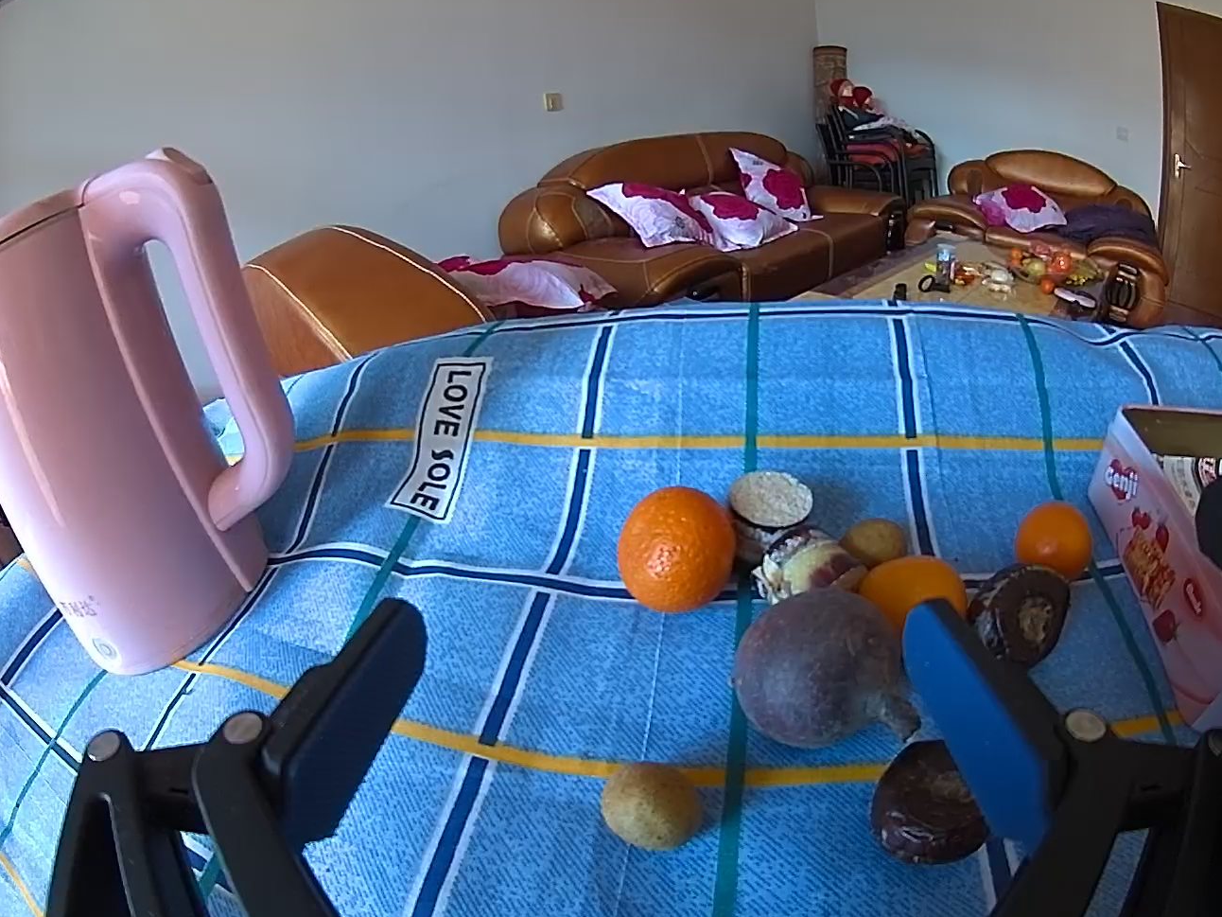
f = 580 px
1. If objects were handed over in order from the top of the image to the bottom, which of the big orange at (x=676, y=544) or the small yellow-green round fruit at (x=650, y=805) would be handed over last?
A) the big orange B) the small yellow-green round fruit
B)
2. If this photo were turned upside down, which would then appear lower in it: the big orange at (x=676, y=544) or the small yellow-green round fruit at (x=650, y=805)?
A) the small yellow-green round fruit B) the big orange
B)
